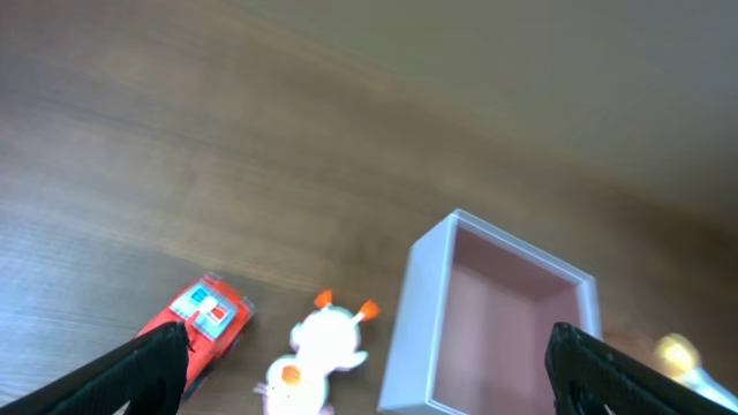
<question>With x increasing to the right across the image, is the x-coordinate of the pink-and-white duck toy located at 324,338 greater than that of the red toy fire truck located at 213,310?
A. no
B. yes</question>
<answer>B. yes</answer>
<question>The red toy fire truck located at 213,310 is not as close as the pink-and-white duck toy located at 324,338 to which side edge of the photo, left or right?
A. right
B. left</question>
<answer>A. right</answer>
